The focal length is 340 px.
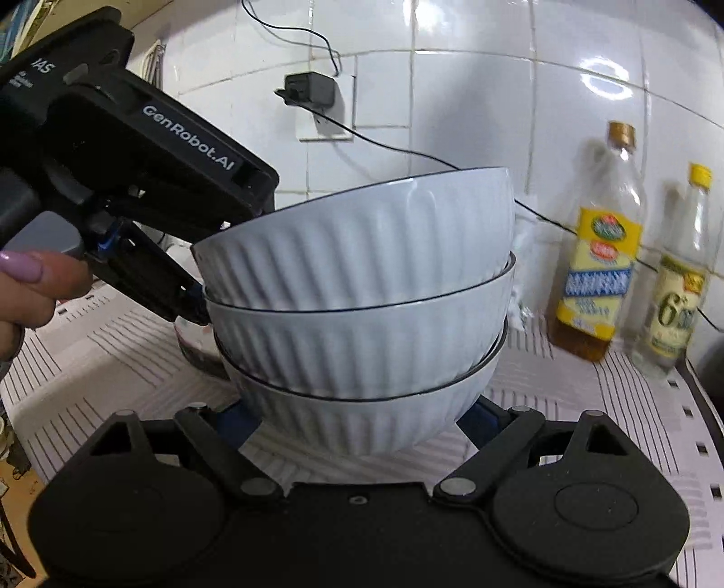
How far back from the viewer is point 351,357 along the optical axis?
0.07m

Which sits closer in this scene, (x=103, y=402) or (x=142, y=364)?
(x=103, y=402)

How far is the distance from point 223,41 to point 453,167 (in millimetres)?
446

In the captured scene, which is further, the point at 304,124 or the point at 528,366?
the point at 304,124

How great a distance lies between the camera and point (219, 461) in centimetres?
6.3

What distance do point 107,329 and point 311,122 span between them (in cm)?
38.1

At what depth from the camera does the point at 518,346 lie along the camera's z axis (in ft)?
1.11

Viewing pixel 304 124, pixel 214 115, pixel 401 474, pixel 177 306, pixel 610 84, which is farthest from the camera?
pixel 214 115

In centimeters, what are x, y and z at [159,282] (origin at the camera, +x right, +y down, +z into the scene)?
(-9.5, -1.5, 13.5)

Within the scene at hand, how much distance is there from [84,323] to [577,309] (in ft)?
1.95

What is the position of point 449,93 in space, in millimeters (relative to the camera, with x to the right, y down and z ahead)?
(101, -265, 331)

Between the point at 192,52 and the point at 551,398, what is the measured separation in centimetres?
75.3

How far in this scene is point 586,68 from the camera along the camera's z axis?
24.7cm

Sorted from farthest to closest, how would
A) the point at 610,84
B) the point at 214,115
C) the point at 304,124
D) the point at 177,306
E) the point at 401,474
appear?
1. the point at 214,115
2. the point at 304,124
3. the point at 610,84
4. the point at 401,474
5. the point at 177,306

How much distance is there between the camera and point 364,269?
0.07 metres

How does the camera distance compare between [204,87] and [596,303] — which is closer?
[596,303]

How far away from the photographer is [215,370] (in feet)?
0.84

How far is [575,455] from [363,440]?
0.06m

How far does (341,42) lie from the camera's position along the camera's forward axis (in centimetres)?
34.2

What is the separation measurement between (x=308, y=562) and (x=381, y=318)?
4.8cm

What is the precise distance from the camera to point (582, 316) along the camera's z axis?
30.5cm

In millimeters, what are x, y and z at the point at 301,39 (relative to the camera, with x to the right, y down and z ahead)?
(-92, -393, 356)

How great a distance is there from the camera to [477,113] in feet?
1.08
